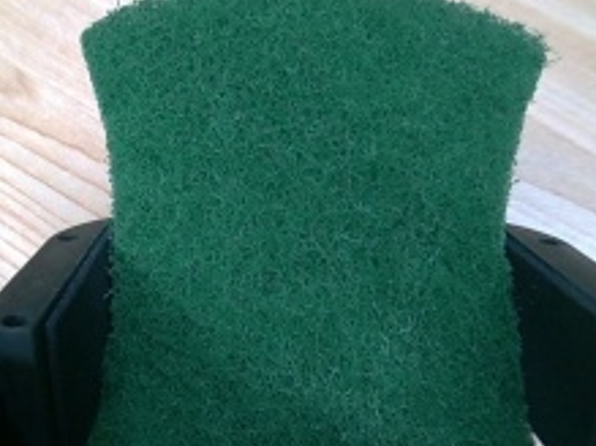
Relative to the camera, the green scouring sponge near x=308, y=254 sits at a depth of 7.7 cm.
From where the picture was taken, the spot at x=148, y=53 is about 8.1 cm away.
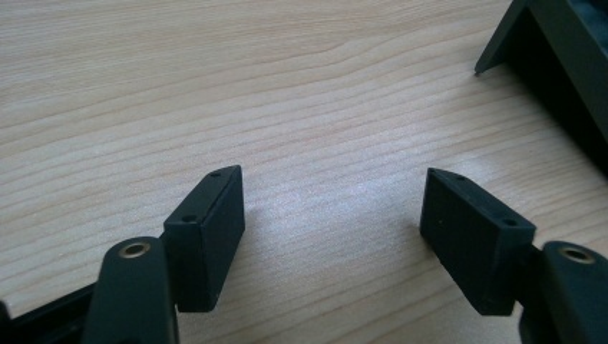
Relative to the camera, the spot at x=27, y=149 sits at a depth of 12.3 cm.
From where the picture was taken, the spot at x=534, y=218 is about 11.2 cm away.
